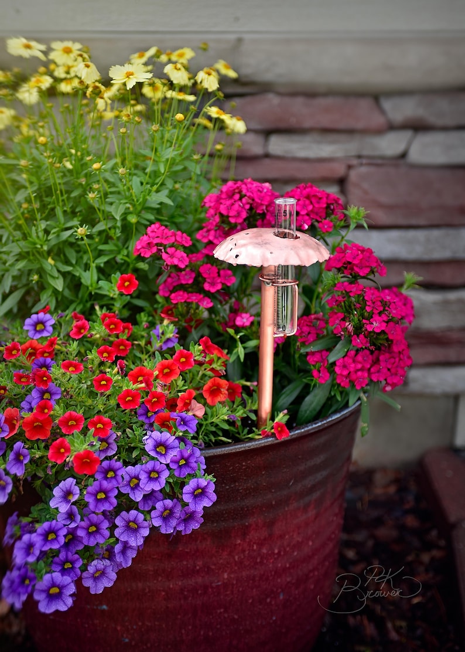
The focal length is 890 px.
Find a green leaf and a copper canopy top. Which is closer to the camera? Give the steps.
Green leaf: at (365, 415), depth ~ 108.2 cm
Copper canopy top: at (270, 249), depth ~ 91.8 cm
Comparison: 91.8 < 108.2
Closer to the camera: copper canopy top
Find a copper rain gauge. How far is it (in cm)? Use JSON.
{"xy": [273, 283], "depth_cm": 96.4}
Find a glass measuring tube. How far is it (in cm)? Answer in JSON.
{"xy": [284, 271], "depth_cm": 97.0}
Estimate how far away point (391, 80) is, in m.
1.421
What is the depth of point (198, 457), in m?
0.930
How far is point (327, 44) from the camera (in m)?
1.392
